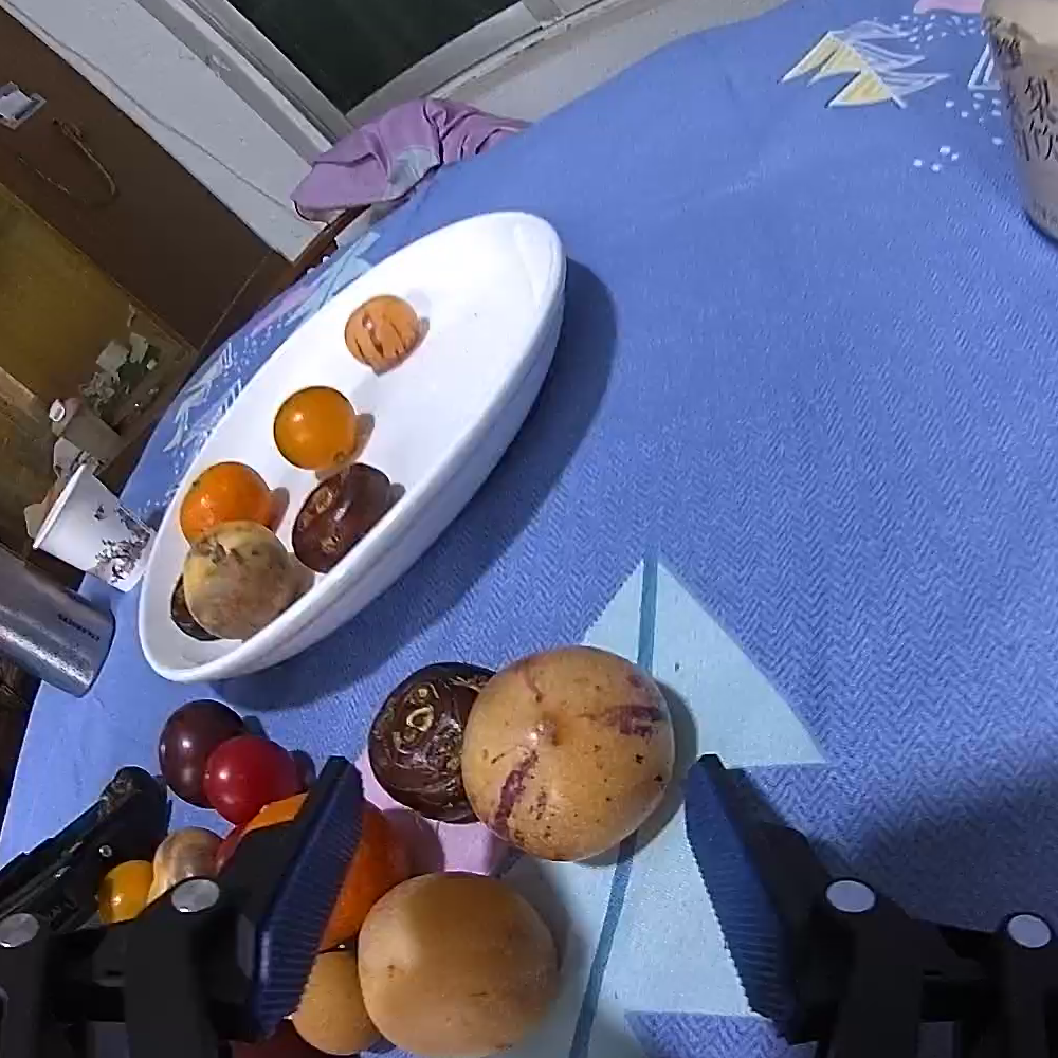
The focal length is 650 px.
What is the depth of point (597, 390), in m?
0.21
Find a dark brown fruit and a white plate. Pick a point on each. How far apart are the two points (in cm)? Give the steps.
Dark brown fruit: at (414, 733), depth ≈ 15.5 cm
White plate: at (484, 279), depth ≈ 27.9 cm
Gap across the image ≈ 18.3 cm
Depth gap = 27.9 − 15.5 = 12.4 cm
Straight-line distance = √(gap across the image² + depth gap²) = √(18.3² + 12.4²) = 22.1 cm
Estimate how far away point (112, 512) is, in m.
0.39
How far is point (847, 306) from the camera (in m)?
0.17
